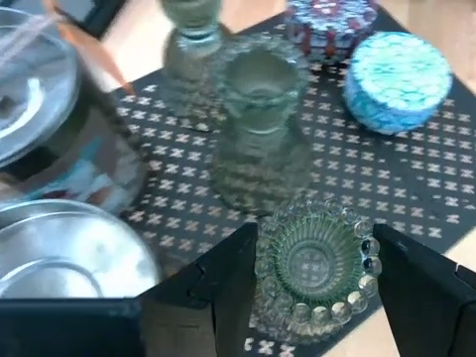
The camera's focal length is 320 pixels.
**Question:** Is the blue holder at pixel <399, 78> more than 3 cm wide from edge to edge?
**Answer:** Yes.

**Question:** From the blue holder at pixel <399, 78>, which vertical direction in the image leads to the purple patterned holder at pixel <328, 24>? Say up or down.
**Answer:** Up.

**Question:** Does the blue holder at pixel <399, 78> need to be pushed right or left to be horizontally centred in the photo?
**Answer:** Left.

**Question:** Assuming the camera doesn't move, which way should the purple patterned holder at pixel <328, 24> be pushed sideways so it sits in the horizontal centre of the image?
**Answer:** Left.

